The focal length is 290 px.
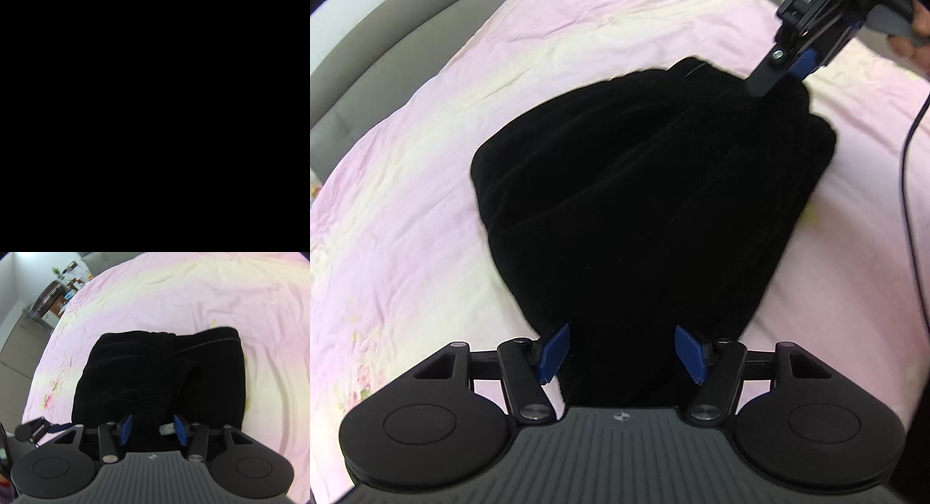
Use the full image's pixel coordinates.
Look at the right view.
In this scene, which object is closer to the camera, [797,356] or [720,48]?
[797,356]

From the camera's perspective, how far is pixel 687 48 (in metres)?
0.377

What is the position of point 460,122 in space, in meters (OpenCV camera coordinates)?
(-0.309, -0.262, 0.442)

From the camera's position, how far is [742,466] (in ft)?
0.136

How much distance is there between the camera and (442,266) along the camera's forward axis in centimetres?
28.0

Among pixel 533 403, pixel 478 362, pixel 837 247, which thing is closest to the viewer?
pixel 533 403

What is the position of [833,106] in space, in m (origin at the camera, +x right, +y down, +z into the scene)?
(0.267, -0.192, 0.249)

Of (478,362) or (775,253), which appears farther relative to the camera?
(775,253)

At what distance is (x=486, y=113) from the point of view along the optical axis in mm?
425

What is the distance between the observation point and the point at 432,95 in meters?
0.573

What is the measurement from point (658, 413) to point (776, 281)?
16.4 centimetres

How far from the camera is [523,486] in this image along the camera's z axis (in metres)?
0.037

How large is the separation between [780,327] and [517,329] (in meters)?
0.203

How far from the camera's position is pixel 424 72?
714 millimetres

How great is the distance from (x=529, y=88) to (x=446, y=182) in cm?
22.1

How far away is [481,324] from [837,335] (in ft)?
0.950

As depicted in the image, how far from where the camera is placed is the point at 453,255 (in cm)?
28.3
